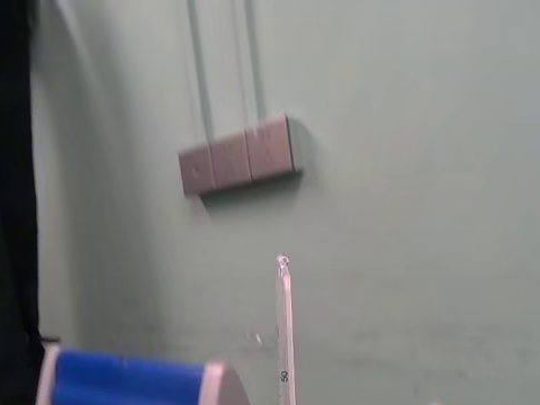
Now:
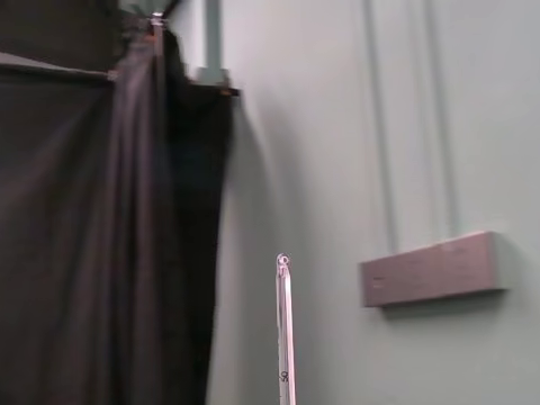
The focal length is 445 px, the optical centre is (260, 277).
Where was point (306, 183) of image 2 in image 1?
[122, 71]
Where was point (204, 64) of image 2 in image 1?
out of view
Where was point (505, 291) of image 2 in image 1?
[301, 174]
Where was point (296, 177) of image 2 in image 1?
[111, 63]
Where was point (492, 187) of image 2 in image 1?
[291, 76]
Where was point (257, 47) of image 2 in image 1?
out of view
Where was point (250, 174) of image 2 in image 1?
[61, 60]
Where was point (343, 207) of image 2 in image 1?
[161, 97]
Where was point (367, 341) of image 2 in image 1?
[191, 230]
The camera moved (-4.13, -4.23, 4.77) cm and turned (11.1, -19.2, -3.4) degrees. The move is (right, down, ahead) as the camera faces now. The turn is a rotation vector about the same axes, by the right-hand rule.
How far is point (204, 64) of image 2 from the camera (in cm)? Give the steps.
Match in image 1: out of view, so can't triangulate
Estimated depth ≈ 145.8 cm
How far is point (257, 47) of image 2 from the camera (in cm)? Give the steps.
Match in image 1: out of view, so can't triangulate
Estimated depth ≈ 127.4 cm
